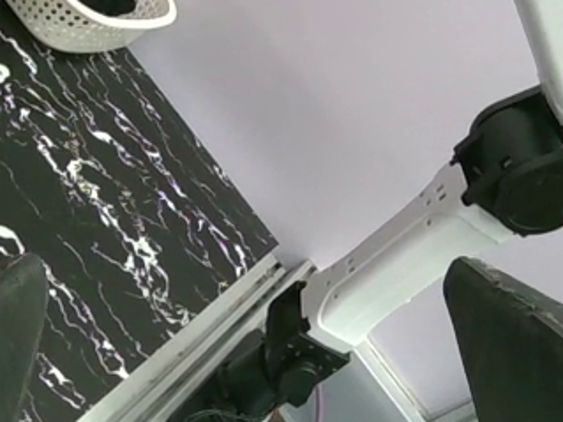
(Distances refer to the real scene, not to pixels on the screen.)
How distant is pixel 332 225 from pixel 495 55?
12.15 inches

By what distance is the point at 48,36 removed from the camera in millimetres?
805

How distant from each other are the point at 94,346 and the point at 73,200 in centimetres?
16.6

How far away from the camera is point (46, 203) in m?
0.67

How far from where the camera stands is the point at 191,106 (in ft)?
3.21

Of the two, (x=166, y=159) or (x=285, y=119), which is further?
(x=285, y=119)

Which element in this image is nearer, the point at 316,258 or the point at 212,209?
the point at 212,209

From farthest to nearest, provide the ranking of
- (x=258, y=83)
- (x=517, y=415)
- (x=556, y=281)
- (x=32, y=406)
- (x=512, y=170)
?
(x=258, y=83)
(x=556, y=281)
(x=32, y=406)
(x=512, y=170)
(x=517, y=415)

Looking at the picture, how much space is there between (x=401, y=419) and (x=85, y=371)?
495 mm

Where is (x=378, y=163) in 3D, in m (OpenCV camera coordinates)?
(0.128, -0.064, 0.915)

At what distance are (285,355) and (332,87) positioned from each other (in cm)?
40.9

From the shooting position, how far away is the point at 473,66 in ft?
2.75

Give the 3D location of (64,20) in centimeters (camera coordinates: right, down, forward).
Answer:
(-25.4, -22.2, 78.5)

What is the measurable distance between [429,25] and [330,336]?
43.3 centimetres

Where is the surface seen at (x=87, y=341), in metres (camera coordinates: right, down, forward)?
(-0.175, 0.117, 0.617)

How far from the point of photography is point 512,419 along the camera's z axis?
0.383 ft

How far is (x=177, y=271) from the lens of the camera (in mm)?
767

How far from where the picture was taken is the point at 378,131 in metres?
0.90

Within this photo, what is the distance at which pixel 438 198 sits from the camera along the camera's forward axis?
21.30 inches

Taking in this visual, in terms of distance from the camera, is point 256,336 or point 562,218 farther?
point 256,336

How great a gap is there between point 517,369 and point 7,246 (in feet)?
1.88

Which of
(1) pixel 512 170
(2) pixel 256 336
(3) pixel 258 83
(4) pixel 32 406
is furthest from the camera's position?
(3) pixel 258 83

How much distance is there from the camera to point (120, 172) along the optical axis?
790 mm
